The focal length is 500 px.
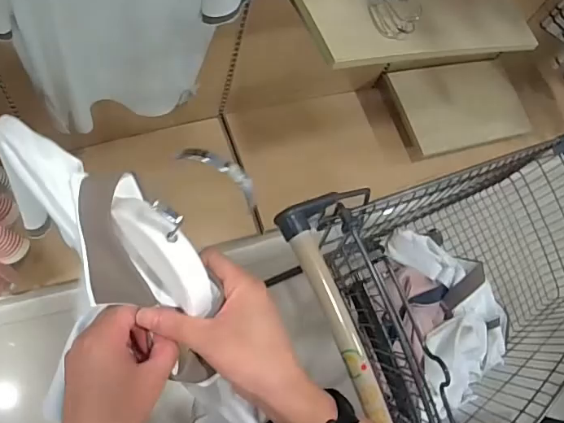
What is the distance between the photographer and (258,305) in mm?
349

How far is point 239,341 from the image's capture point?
33.3 cm

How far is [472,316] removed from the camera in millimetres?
1002

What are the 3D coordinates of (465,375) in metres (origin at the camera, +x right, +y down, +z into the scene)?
(0.402, 0.316, 0.950)

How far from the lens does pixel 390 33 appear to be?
86.7cm

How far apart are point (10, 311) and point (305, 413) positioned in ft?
3.745

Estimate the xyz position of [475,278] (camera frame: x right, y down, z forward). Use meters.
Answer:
(0.446, 0.137, 1.058)

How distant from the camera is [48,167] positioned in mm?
385

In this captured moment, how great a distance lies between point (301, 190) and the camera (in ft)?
4.640

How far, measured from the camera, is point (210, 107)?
144.0 cm

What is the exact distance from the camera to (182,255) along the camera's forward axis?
1.072 ft

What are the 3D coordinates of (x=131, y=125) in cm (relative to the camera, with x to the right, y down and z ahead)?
(-42.3, -25.3, 137.9)

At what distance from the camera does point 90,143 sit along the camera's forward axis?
4.361ft
